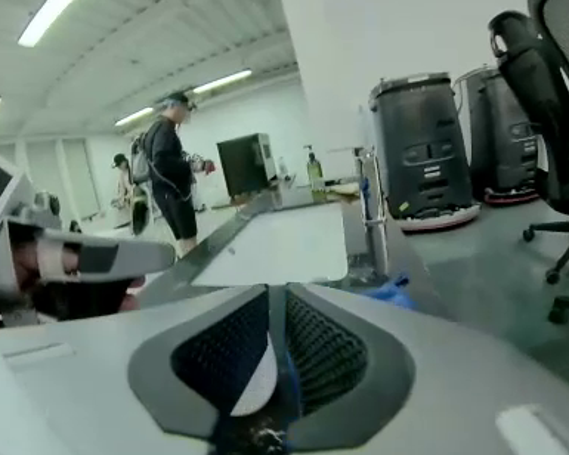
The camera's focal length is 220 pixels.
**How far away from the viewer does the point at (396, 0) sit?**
47.6 in

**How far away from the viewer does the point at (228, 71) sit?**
134.3 in

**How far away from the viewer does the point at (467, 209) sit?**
51.3 in

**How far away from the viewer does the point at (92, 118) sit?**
149.4 in

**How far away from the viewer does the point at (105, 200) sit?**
190.9 in

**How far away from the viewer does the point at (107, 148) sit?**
174.8 in

